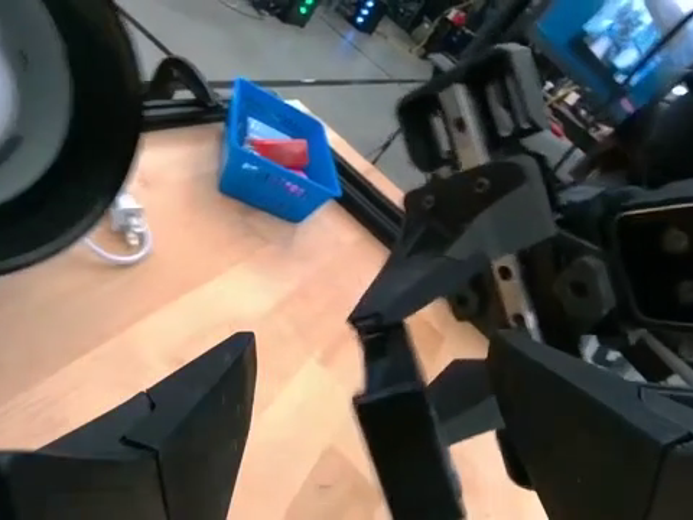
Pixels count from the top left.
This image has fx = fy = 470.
- camera-to-spot at pixel (220, 354) distance: 3.6 inches.
- camera-to-spot at pixel (438, 369) distance: 17.3 inches.
- camera-to-spot at pixel (185, 205) distance: 15.4 inches.
- camera-to-spot at pixel (462, 263) distance: 6.0 inches.
- camera-to-spot at pixel (526, 351) distance: 3.6 inches.
- camera-to-spot at pixel (493, 218) distance: 6.2 inches.
